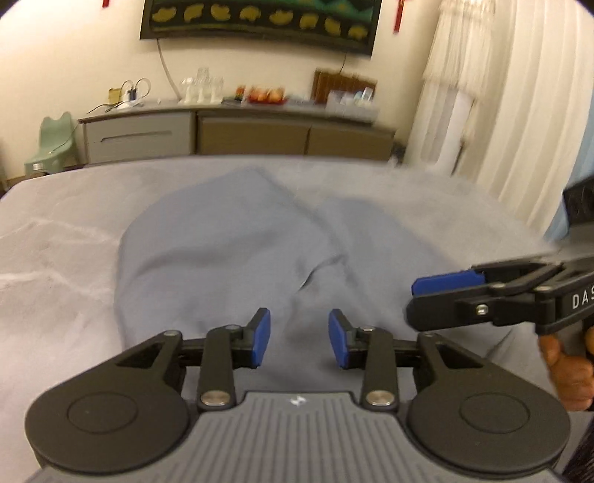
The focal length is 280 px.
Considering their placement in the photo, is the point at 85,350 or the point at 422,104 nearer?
the point at 85,350

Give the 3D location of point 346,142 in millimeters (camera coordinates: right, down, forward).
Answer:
(275, -607, 1455)

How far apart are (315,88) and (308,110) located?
347 millimetres

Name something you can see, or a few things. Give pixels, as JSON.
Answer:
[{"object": "bed", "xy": [55, 260]}]

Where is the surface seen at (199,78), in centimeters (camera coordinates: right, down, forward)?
(-52.1, -90.6, 118.1)

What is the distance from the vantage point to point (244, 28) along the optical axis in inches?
45.04

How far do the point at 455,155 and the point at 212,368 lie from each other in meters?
2.078

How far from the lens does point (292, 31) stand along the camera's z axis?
1.217 meters

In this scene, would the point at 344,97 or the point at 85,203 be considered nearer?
the point at 85,203

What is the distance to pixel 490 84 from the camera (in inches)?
50.63

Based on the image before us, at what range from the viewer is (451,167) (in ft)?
5.618

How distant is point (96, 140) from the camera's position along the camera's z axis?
42.44 inches

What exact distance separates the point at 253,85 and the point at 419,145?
1.185 m

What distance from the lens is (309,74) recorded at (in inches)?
59.05

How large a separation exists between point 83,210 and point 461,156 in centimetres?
216.6

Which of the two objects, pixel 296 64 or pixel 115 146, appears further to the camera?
pixel 296 64

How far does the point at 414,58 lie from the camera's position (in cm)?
156.0

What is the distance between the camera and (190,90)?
3.877ft
